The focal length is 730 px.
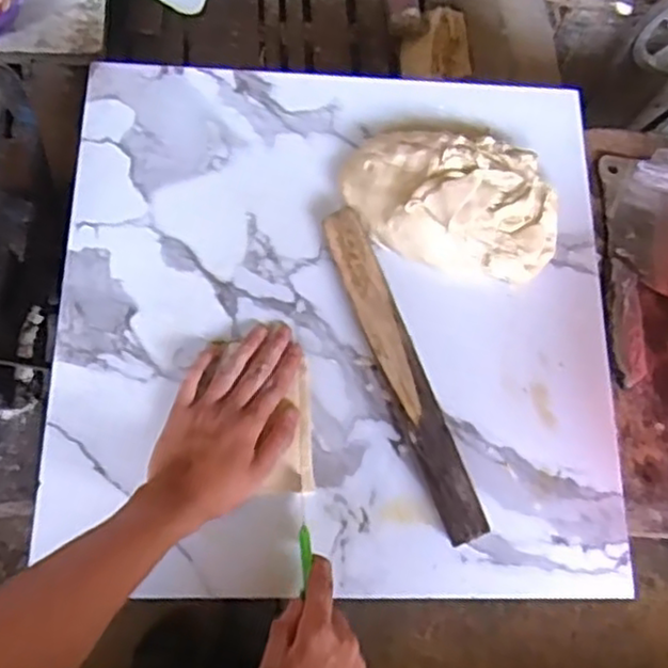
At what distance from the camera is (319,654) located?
1.618 ft

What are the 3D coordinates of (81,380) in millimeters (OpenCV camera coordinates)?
(-214, 39, 622)

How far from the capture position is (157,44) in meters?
1.175

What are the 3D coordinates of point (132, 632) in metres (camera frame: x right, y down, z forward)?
(-0.365, 0.541, 1.334)

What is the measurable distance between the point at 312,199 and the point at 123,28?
65.9 centimetres

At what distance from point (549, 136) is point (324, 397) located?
35.5cm

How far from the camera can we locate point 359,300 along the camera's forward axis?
25.54 inches

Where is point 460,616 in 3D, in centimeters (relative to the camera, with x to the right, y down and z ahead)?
(24.5, 54.6, 142.3)

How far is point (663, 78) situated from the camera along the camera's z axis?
3.802ft

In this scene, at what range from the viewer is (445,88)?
73.3cm

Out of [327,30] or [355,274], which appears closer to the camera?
[355,274]

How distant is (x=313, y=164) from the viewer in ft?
2.321

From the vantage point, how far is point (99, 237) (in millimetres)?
663

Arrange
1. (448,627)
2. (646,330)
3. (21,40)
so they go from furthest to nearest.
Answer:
(448,627), (21,40), (646,330)

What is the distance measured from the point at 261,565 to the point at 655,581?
1.171 metres

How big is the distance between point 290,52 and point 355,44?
11.3cm

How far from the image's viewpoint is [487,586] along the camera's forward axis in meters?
0.612

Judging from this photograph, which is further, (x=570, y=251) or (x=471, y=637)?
(x=471, y=637)

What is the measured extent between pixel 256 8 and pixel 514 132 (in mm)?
664

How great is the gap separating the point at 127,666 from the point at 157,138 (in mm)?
1019

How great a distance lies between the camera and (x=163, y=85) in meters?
0.718

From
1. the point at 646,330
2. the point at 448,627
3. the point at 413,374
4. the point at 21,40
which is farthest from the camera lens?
the point at 448,627

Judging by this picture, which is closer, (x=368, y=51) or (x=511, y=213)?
(x=511, y=213)
